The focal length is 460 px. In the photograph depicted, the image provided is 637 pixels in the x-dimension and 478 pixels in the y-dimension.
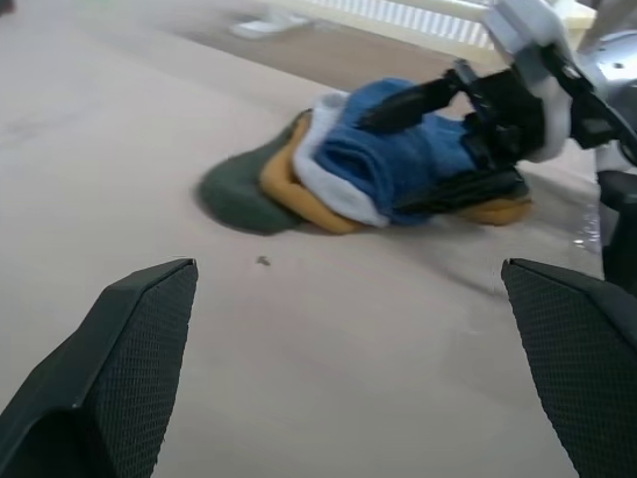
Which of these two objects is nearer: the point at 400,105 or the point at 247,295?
the point at 247,295

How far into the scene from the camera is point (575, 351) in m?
0.077

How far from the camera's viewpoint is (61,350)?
0.064 meters

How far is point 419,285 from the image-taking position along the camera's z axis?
24.3 cm

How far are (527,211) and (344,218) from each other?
133 mm

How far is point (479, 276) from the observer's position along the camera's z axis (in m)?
0.256

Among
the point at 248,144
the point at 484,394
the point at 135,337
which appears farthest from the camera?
the point at 248,144

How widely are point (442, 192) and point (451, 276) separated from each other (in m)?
0.053

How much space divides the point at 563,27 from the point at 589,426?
208mm

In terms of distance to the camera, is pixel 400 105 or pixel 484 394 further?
pixel 400 105

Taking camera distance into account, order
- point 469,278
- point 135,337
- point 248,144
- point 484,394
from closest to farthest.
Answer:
point 135,337 < point 484,394 < point 469,278 < point 248,144

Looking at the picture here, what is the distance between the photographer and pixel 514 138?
25.5 cm

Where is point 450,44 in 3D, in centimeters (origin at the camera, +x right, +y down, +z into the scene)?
(12.4, -18.3, 43.2)

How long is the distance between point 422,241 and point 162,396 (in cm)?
21.7

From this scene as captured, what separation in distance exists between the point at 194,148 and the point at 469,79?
0.608 feet

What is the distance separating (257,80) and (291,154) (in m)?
0.180

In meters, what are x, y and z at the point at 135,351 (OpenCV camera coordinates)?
(-0.028, 0.017, 0.069)

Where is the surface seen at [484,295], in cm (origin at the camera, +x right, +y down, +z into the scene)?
(8.7, 3.0, 24.3)

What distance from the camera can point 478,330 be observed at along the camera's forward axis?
22.2cm

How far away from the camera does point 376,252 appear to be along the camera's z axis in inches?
10.25

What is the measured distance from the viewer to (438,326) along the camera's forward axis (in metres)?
0.221

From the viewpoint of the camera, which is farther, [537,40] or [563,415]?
[537,40]

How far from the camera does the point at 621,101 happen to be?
286mm
